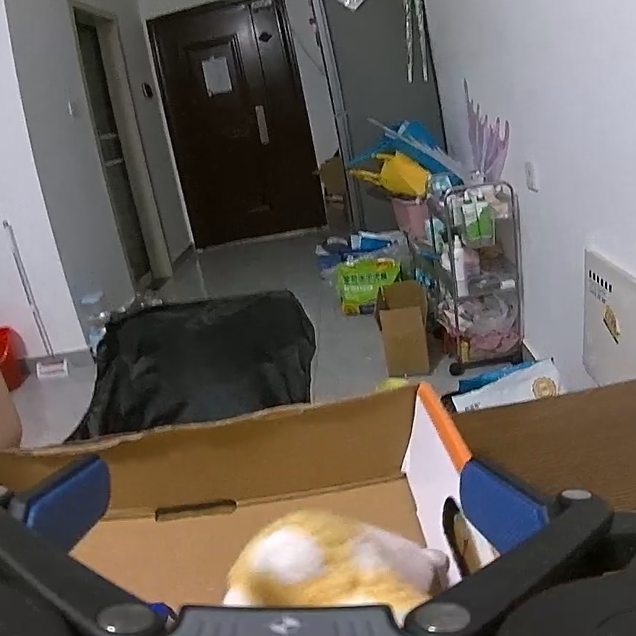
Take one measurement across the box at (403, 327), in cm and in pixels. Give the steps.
True size ~ 16.8 cm
Edges: (379, 329), (426, 327)
Size in the image = sqrt((426 - 379)**2 + (329 - 327)**2) = 47 px
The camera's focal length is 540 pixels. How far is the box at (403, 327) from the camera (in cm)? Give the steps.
Distance from the camera = focal length * true size / size in the image = 540 * 16.8 / 47 = 193.0 cm
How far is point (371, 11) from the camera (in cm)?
231.8
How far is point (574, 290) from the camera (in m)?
1.300
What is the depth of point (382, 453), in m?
0.334
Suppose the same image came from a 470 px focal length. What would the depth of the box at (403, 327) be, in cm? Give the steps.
Distance from the camera = focal length * true size / size in the image = 470 * 16.8 / 47 = 168.0 cm
